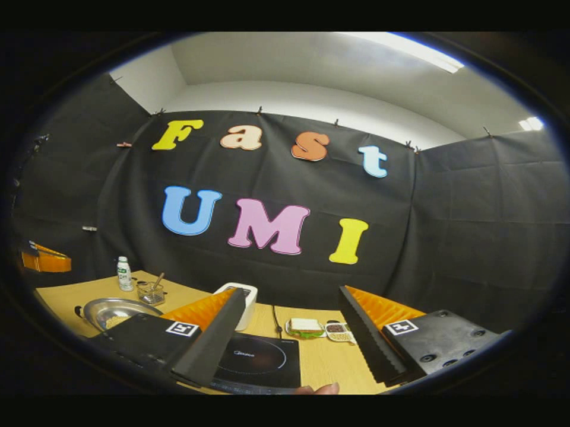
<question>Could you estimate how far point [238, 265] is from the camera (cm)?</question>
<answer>about 84 cm</answer>
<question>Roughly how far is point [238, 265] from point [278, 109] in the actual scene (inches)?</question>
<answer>about 43 in</answer>
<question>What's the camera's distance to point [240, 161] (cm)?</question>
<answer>about 89 cm</answer>
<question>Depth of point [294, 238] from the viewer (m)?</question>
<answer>about 0.85 m</answer>
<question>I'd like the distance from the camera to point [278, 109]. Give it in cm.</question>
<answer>about 97 cm</answer>
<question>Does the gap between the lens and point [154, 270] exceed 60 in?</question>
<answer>no</answer>
